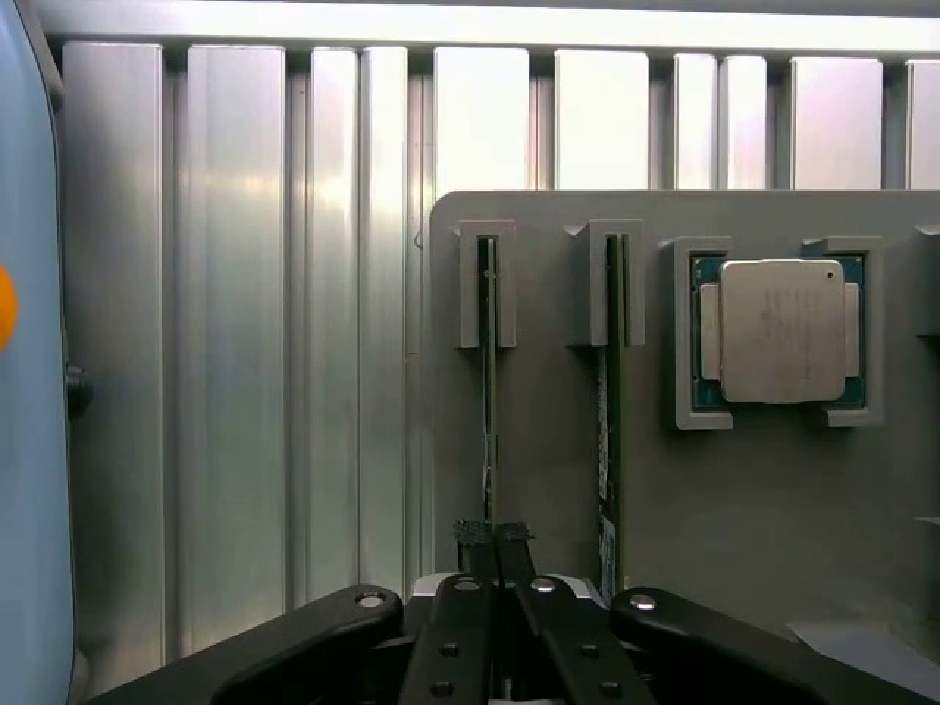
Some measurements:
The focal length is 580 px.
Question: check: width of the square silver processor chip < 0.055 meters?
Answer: Yes.

